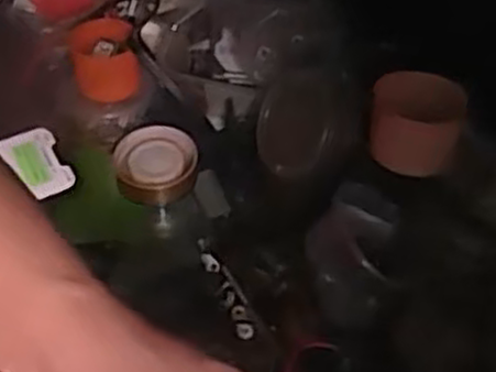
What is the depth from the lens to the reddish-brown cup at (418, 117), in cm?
57.0
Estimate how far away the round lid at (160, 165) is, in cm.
63.1
